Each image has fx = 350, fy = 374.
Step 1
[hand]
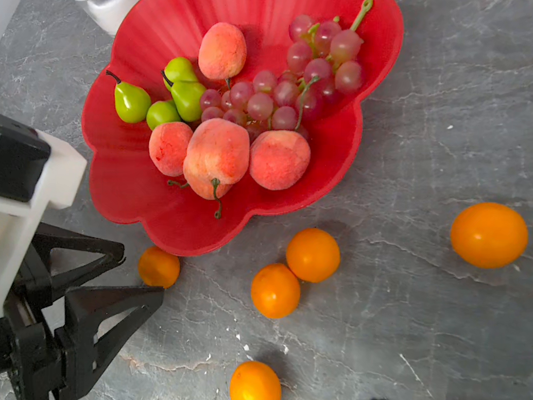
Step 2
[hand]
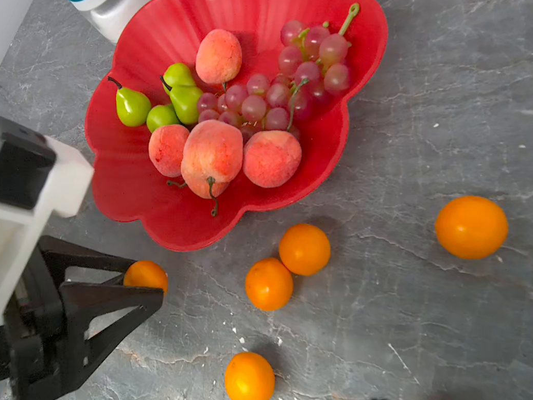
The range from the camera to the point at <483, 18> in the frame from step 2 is 27.3 cm.
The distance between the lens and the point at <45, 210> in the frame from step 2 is 15.4 cm.
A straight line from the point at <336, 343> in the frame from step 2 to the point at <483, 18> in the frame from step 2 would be 23.0 cm long.
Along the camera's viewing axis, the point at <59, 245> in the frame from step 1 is 22.1 cm out.
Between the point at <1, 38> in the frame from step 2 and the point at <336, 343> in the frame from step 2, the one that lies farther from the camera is the point at <1, 38> in the frame from step 2.
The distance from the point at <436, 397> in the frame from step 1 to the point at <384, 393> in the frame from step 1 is 2.5 cm.
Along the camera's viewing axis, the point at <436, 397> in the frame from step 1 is 20.3 cm out.
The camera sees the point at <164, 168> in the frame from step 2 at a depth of 28.9 cm.
